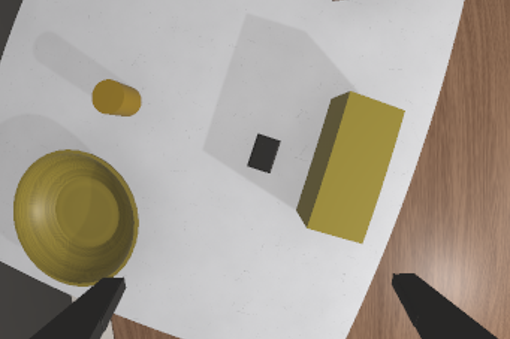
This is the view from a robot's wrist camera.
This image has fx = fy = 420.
For this frame, decide whether the end effector is aligned with the block at (349, 166) to within 1.1 in. (Y/N)
=> N
How far ahead, along the approach direction, is the block at (349, 166) from the gripper fingers, in inches? Reply in plain English.
=> It's 6.0 in.
lateral/vertical alignment correction for the cylinder
In inches, please. Reply in plain English.
=> Jog 4.3 in left and 1.9 in up.
